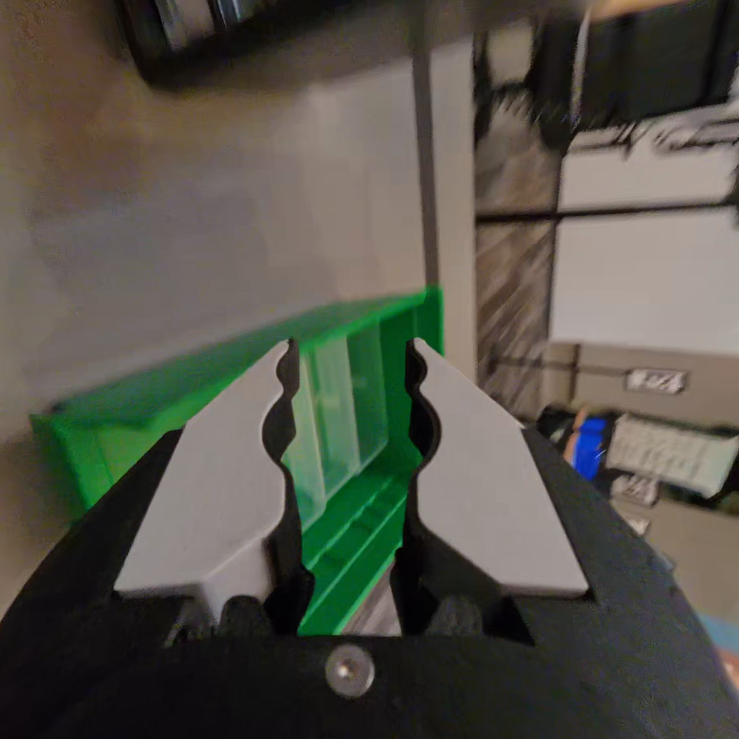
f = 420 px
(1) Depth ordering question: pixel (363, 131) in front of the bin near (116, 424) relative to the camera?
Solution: Nope
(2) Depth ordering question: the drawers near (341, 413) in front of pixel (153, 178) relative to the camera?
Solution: Nope
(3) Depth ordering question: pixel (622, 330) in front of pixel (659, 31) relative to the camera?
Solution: Nope
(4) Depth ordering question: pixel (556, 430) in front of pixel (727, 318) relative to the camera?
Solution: Yep
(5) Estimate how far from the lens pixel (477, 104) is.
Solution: The distance between the camera and pixel (477, 104) comes out to 1.94 m.
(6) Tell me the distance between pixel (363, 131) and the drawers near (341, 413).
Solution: The distance of pixel (363, 131) from the drawers near (341, 413) is about 0.27 m.
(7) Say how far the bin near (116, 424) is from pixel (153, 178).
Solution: The segment joining the bin near (116, 424) and pixel (153, 178) has a length of 0.16 m.
